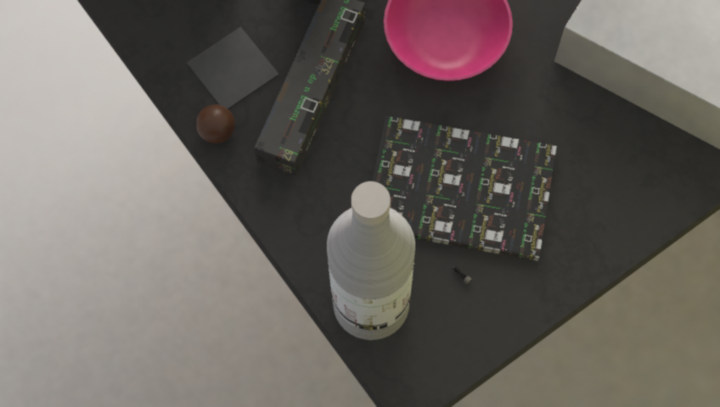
1. Estimate the distance between the camera and the book at column 467, row 186. I need it in m.
1.29 m
2. Which is the more faraway one, the bowl at column 448, row 36 or the bottle at column 371, row 264?
the bowl
3. Please verify whether the lens is less than 0.6 m from the box at column 310, row 85. Yes or no?
no
